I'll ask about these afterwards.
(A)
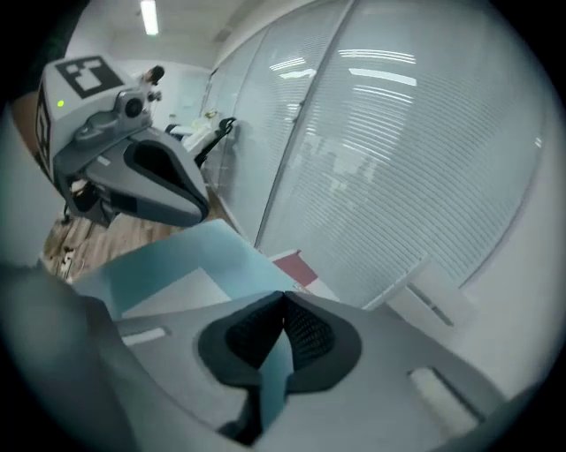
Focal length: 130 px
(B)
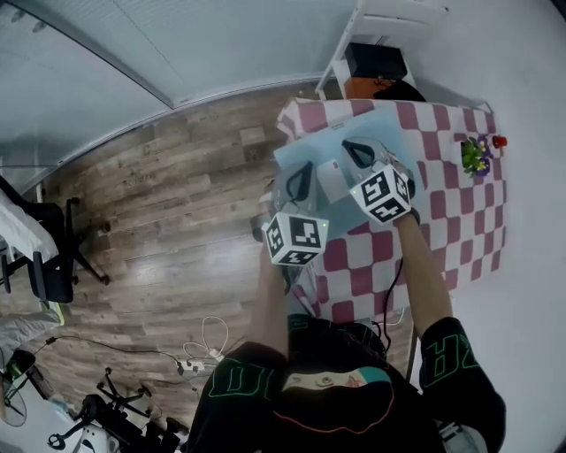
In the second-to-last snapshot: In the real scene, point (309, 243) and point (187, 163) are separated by 27 inches, point to point.
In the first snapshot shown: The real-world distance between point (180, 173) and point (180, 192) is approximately 1 inch.
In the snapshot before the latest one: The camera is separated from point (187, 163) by 4 inches.
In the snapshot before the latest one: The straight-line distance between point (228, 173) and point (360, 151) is 55 inches.
